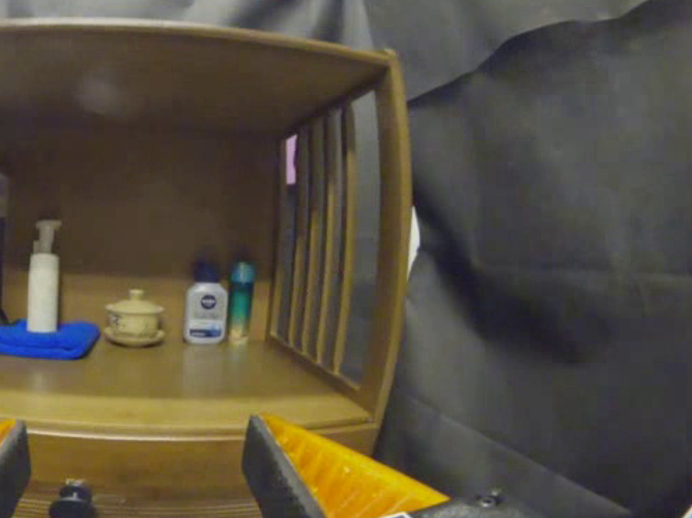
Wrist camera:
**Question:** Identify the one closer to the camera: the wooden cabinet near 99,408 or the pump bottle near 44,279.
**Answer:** The wooden cabinet

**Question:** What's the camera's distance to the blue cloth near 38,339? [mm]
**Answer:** 429 mm

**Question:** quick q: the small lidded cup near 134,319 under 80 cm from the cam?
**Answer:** Yes

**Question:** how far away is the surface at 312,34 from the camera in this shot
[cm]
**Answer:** 106.6 cm

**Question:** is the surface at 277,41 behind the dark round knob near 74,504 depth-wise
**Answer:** Yes

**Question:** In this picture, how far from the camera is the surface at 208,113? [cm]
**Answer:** 54.9 cm

